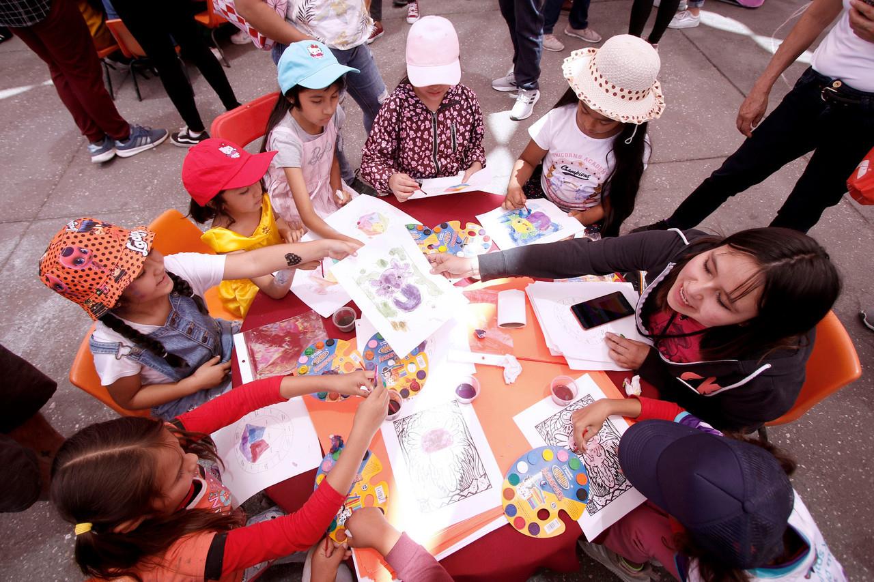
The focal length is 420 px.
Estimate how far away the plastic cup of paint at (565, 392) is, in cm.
130.1
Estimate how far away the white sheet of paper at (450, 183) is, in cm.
185.7
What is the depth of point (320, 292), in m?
1.56
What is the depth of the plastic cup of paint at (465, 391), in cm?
128.5
